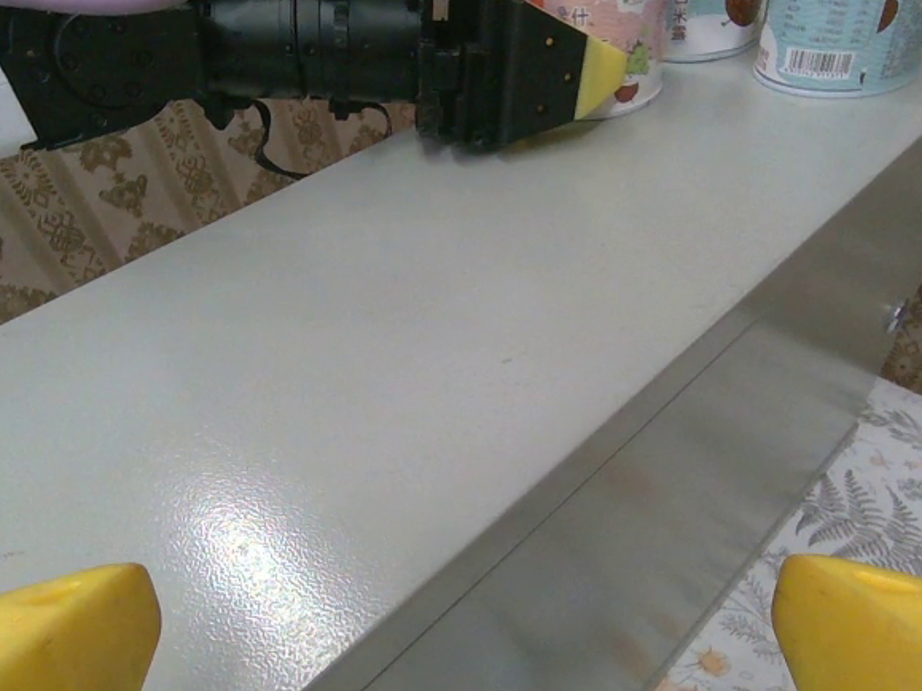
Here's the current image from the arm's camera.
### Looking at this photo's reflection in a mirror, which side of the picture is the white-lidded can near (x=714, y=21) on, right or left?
left

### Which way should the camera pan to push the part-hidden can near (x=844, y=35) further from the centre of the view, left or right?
left

